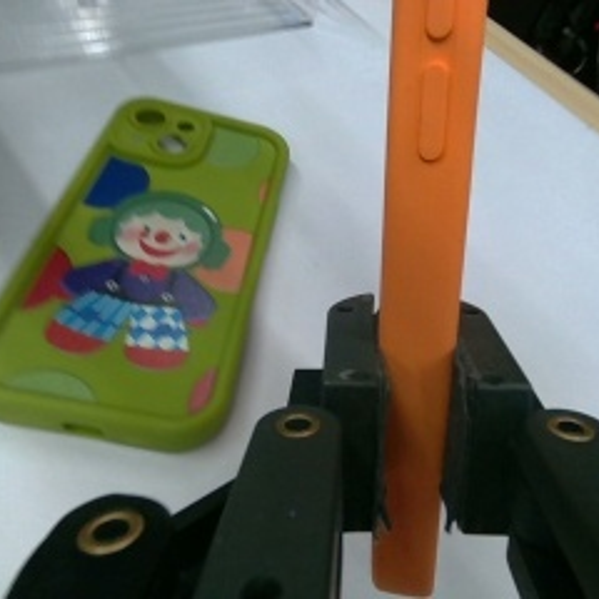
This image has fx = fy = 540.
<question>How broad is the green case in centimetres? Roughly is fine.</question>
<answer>About 7 centimeters.</answer>
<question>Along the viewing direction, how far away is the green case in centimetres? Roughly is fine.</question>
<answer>About 16 centimeters.</answer>
